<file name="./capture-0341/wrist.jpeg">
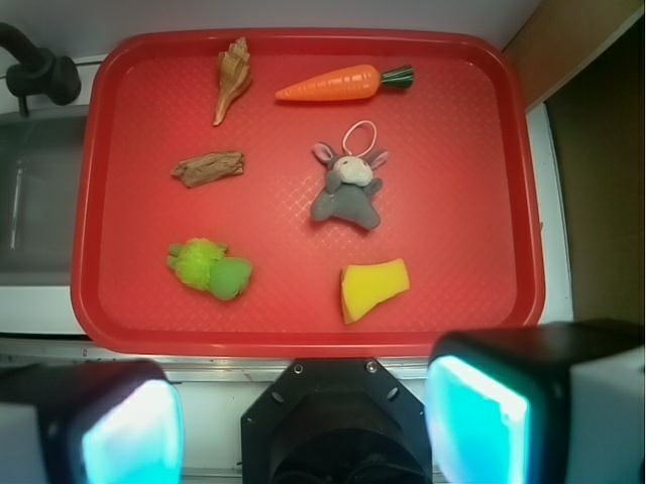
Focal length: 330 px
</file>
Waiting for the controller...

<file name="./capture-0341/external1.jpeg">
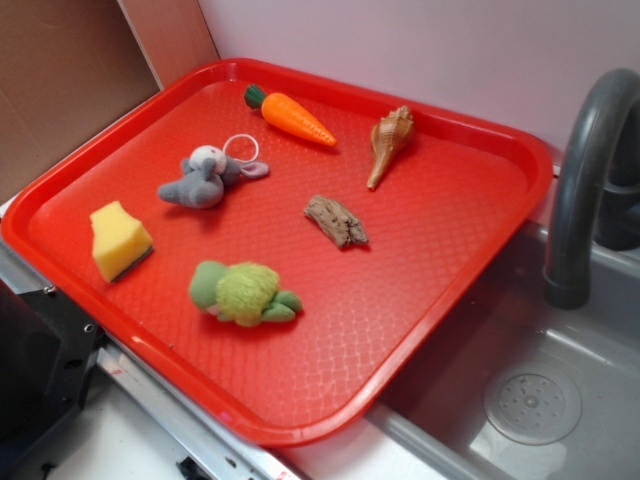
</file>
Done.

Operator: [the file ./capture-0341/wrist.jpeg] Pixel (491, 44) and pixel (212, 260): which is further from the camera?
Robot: pixel (491, 44)
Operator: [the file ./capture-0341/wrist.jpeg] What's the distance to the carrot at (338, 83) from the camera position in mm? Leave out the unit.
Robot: 295
